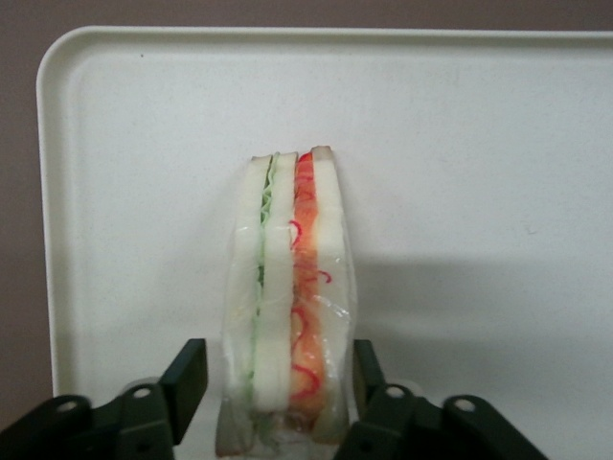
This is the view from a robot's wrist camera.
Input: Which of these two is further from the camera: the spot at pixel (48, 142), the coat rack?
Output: I don't see the coat rack anywhere in the frame.
